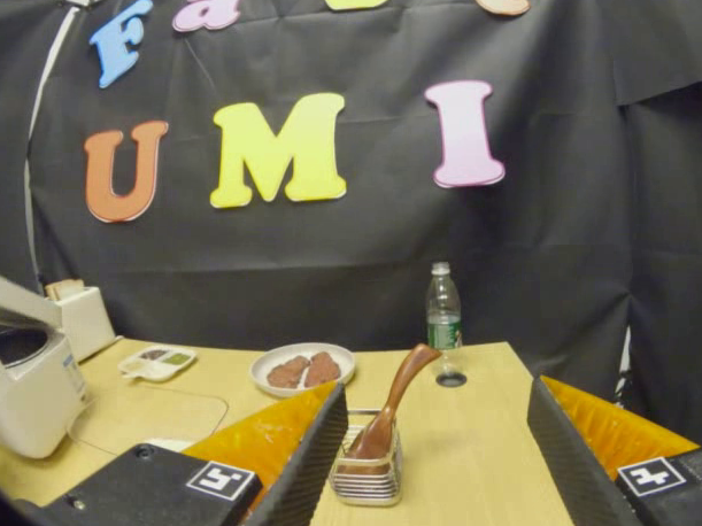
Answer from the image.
### Between the point at x=681, y=51 and the point at x=184, y=222, which is at greater depth?
The point at x=184, y=222

### depth of the point at x=538, y=183
33.2 inches

### Give the depth of the point at x=549, y=60 relative to the camera.
30.1 inches

### Along the viewing direction, how far away is the point at x=363, y=252?
35.2 inches

